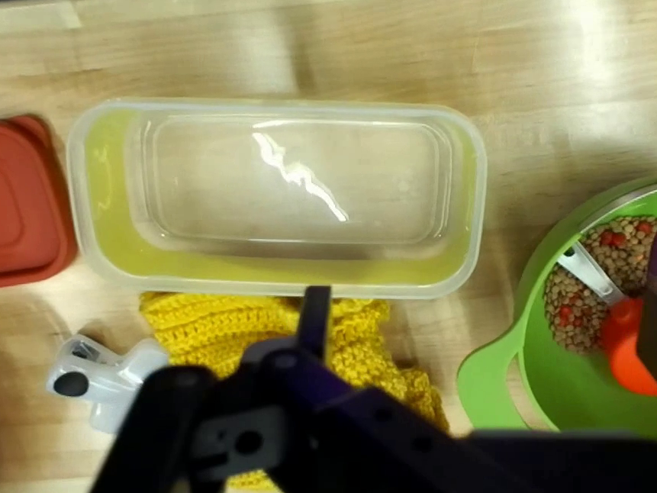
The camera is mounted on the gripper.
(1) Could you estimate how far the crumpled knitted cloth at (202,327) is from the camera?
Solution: Maybe 40.8 cm.
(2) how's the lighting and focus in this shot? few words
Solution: Bright with some glare, slightly soft focus
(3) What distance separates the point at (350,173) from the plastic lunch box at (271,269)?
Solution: Around 8.5 cm, point to point.
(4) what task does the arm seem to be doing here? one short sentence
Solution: The gripper is over the crumpled cloth, probably to pick it up or move it.
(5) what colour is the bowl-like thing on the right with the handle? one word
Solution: Green
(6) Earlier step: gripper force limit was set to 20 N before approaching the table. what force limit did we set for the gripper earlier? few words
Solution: 20 N
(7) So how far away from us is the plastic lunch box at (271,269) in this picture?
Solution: The plastic lunch box at (271,269) sits about 38.7 cm away.
